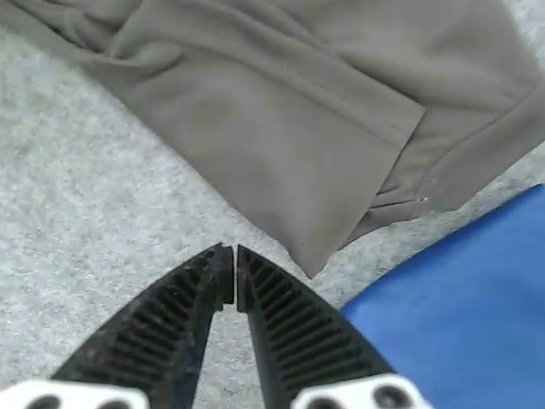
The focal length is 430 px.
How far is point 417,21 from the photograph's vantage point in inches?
6.92

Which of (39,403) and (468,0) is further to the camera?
(468,0)

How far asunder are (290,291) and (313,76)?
4.17 inches

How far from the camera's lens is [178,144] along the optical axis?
0.626 feet

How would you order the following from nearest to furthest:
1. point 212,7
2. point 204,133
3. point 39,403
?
1. point 39,403
2. point 212,7
3. point 204,133

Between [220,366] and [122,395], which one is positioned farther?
[220,366]

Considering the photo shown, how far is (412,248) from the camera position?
22.0 cm

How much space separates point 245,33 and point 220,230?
9.1cm

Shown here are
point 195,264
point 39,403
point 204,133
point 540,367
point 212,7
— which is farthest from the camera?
point 540,367

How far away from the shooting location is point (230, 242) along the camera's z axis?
21.3cm

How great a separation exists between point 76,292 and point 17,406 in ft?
0.534

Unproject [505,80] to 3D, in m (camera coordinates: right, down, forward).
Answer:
(0.100, -0.053, 0.188)

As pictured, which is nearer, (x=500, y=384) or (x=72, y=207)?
(x=72, y=207)

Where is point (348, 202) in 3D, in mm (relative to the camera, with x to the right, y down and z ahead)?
(36, -1, 207)

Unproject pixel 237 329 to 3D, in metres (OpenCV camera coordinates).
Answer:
(-0.019, 0.068, 0.236)

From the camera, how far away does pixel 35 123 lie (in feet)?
0.603

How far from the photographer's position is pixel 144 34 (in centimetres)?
17.1

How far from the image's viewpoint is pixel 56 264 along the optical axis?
0.702 feet

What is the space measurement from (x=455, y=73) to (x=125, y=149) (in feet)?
0.483

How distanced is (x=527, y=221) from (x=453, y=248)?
3.3cm

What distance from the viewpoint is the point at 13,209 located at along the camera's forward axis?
20.0 cm

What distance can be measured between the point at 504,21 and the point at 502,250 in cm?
10.0

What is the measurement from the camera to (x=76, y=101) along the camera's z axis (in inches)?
7.12
